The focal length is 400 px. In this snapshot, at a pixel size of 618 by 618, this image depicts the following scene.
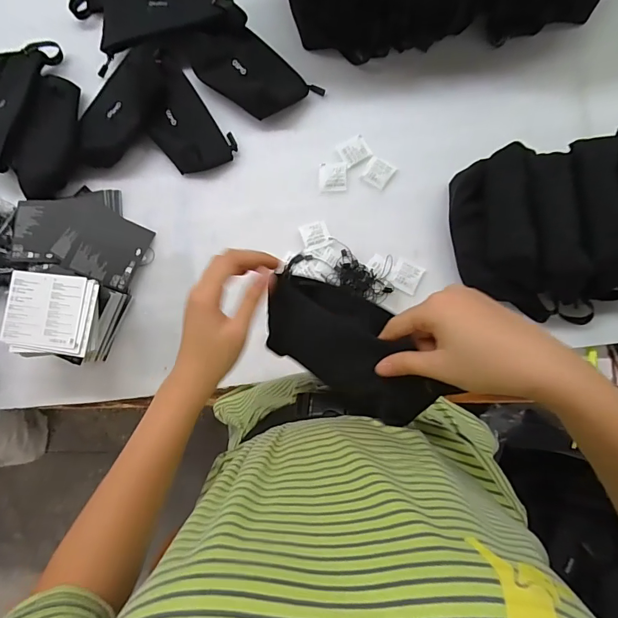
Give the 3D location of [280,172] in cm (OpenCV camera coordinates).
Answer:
(-4.1, -20.2, 59.7)

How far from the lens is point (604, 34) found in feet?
1.876

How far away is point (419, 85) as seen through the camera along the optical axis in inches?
23.15

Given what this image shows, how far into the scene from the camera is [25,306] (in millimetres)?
514

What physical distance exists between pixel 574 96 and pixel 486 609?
0.634 m

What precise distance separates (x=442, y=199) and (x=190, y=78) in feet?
1.336

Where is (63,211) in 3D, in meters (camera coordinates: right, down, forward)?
(-0.341, -0.136, 0.563)

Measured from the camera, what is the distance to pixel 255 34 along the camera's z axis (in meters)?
0.593

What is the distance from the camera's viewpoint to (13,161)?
0.592 metres

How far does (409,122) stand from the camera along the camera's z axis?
0.582m

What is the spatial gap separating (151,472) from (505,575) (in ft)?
0.850

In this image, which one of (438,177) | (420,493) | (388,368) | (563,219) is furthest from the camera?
(438,177)

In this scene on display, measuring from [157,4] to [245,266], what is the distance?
51.1 cm

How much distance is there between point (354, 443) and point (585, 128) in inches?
21.18

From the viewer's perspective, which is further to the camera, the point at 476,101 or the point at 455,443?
the point at 476,101

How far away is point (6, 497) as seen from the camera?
1326 millimetres

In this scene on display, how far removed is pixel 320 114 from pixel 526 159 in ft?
0.938

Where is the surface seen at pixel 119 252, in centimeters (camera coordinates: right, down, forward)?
(-26.7, -8.0, 56.9)

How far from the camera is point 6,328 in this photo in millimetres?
504

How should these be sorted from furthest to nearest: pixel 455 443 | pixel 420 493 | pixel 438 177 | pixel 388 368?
pixel 438 177
pixel 455 443
pixel 388 368
pixel 420 493

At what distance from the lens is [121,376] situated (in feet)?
1.904

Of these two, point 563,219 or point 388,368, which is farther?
point 563,219

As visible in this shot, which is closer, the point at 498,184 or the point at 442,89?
the point at 498,184
